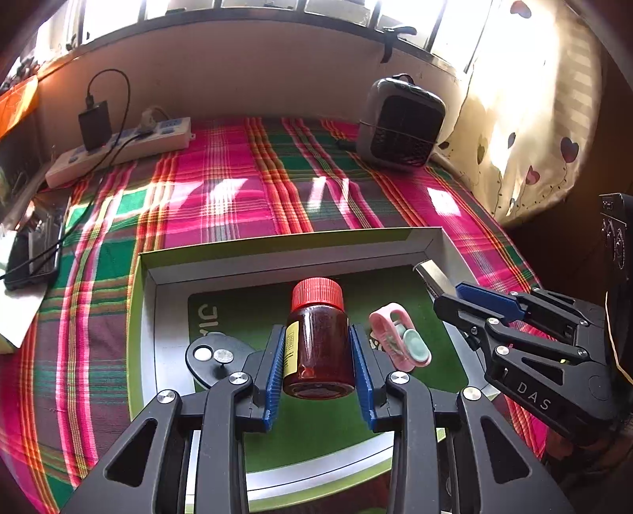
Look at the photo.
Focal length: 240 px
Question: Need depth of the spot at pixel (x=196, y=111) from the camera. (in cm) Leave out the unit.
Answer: 33.1

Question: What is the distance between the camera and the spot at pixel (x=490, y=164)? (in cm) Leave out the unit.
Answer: 40.9

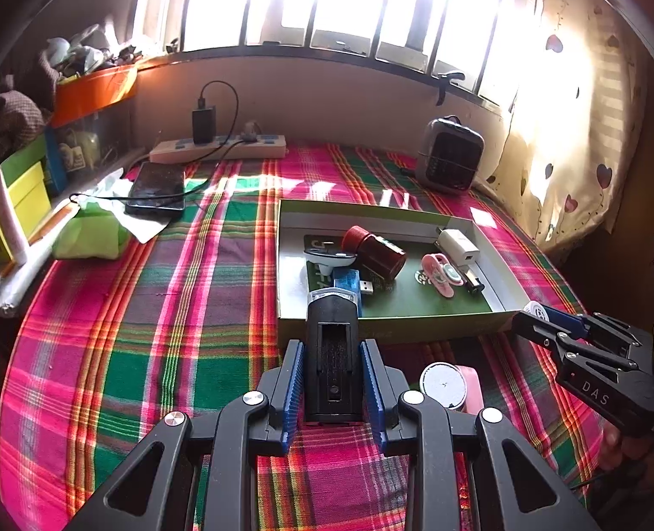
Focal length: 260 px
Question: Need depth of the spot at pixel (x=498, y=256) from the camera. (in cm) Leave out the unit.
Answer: 25.7

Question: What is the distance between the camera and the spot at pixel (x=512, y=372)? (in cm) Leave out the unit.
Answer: 18.3

